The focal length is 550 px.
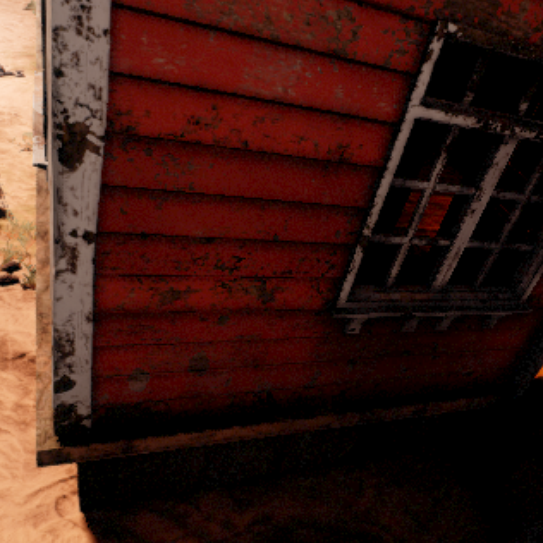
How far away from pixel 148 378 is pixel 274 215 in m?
1.12

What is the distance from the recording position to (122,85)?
2.08 m

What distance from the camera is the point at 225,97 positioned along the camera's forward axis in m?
2.20

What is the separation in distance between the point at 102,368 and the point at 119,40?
1534 millimetres

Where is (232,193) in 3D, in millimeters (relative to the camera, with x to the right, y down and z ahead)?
(-143, -324, 2428)

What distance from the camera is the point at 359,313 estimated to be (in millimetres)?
2971

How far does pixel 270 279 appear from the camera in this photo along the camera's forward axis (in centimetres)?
280

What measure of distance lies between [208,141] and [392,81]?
803 mm

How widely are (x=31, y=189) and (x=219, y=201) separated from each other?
4902mm

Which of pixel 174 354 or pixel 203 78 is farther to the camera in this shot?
pixel 174 354

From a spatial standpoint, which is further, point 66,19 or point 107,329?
point 107,329

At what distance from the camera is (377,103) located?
2352 millimetres

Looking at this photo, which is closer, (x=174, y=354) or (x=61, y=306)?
(x=61, y=306)

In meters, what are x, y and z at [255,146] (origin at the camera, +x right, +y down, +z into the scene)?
(-0.05, -0.50, 2.33)

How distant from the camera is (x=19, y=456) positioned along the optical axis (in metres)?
3.97

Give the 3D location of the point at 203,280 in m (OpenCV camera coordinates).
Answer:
(-0.30, 0.05, 2.69)

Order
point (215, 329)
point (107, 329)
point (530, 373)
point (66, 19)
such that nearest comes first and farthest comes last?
point (66, 19) < point (107, 329) < point (215, 329) < point (530, 373)

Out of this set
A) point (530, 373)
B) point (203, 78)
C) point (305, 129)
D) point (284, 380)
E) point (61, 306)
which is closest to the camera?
point (203, 78)

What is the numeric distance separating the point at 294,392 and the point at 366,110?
5.89 ft

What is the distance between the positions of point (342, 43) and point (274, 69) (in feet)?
0.93

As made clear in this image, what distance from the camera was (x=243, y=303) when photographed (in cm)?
282

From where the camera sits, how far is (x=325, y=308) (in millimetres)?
3002

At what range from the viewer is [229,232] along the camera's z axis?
2547 mm
